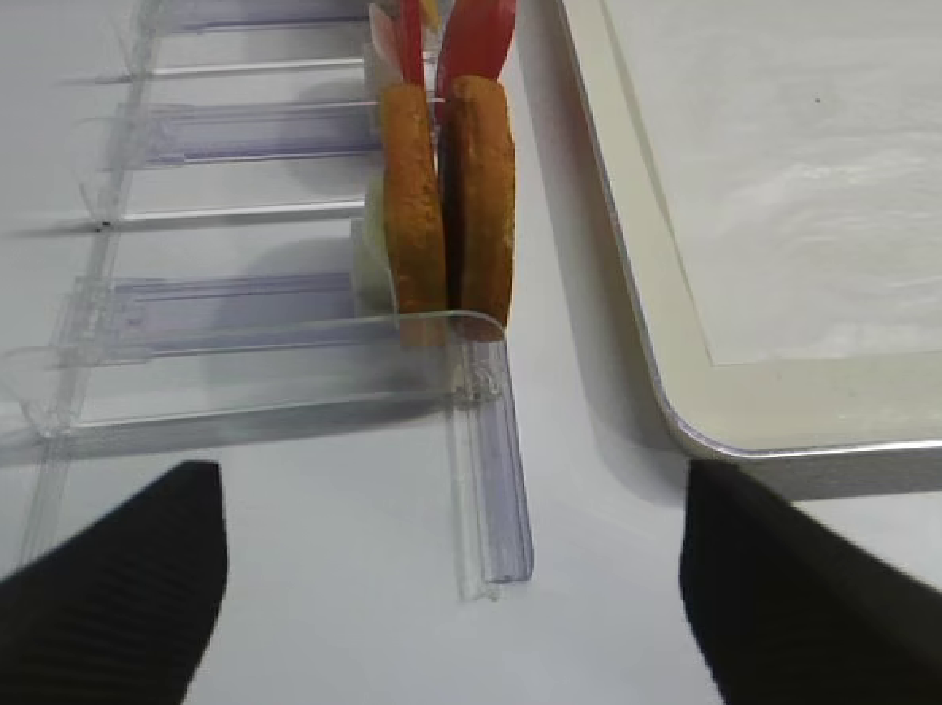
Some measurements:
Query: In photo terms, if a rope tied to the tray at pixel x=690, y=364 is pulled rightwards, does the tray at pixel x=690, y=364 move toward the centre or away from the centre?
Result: away from the centre
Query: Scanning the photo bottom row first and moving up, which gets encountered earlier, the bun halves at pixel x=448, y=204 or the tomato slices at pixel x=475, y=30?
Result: the bun halves
